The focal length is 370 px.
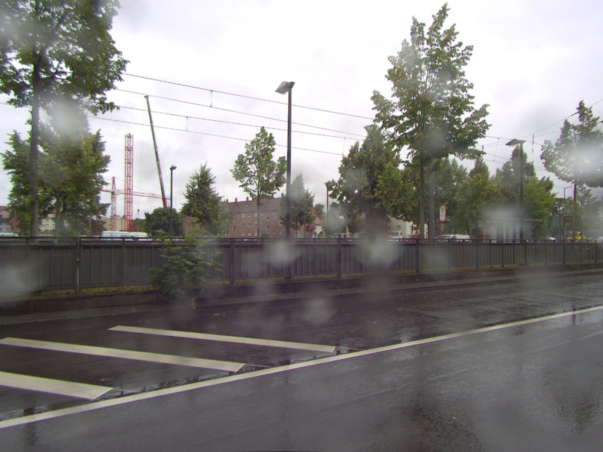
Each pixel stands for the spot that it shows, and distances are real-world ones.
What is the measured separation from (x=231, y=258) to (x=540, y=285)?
41.0 feet

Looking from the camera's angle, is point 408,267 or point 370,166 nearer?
point 408,267

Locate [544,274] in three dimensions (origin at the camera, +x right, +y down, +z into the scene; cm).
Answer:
(847, 161, 1341)

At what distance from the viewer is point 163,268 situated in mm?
6966

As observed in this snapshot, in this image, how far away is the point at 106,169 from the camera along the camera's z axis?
56.0 ft

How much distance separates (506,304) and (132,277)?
12.2 m

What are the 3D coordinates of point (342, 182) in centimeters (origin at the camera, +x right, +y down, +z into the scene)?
(435, -444, 3988)

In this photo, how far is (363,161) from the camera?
138ft

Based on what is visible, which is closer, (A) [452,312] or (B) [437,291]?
(B) [437,291]

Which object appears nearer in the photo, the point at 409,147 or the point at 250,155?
the point at 409,147

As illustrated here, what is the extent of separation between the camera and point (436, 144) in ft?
39.8

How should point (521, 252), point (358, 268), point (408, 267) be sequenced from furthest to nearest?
1. point (521, 252)
2. point (408, 267)
3. point (358, 268)

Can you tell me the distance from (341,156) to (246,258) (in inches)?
1369

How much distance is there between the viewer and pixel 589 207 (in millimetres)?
42115

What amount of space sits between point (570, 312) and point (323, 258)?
5.07 meters

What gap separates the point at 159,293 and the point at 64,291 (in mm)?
1601

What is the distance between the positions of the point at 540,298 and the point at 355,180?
84.2ft

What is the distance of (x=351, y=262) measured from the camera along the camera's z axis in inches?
379

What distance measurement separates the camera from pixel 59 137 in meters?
16.6

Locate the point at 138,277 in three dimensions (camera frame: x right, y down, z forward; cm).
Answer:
(-303, 92, 673)

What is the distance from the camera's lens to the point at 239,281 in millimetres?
8040

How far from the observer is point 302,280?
863 cm

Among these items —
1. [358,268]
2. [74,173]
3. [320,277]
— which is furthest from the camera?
[74,173]
